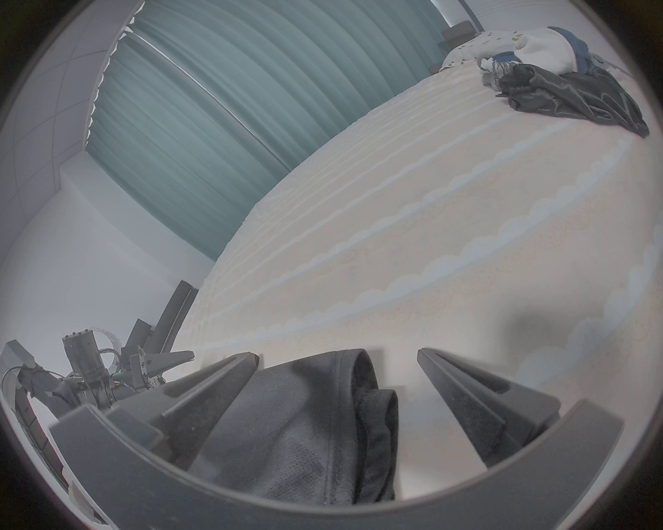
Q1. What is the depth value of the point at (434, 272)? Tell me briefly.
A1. Close to 0.110 meters.

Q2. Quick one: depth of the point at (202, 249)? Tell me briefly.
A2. Roughly 2.009 meters.

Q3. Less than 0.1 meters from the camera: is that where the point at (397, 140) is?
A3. no

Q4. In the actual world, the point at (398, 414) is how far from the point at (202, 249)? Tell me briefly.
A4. Straight line: 2.592 meters.

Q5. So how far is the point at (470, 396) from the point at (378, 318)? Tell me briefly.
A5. Around 0.077 meters.

